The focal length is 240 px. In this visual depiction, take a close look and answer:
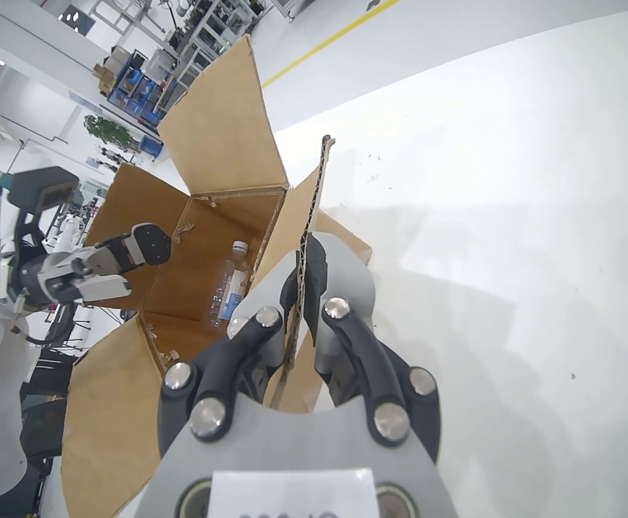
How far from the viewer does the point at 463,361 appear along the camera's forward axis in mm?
225

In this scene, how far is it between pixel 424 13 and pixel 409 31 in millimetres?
123

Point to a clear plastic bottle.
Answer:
[231, 285]

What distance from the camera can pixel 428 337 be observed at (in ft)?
0.82

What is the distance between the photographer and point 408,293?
279 mm

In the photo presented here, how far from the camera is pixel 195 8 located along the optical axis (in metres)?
3.57

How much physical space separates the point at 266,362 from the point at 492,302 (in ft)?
0.76

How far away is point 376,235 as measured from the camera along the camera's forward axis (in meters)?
0.33

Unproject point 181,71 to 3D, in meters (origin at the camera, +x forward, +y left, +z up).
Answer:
(4.002, 2.364, 3.338)

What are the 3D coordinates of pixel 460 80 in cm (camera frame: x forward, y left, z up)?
(31.6, -20.0, 24.2)

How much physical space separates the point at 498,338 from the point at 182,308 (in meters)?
0.41

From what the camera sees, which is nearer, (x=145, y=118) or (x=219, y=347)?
(x=219, y=347)

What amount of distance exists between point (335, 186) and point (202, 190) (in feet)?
0.70

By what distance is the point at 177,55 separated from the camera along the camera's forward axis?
3946 mm

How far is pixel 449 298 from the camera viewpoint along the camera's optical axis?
250 mm

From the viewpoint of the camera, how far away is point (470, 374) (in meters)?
0.22

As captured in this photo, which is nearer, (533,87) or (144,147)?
(533,87)

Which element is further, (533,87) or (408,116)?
(408,116)
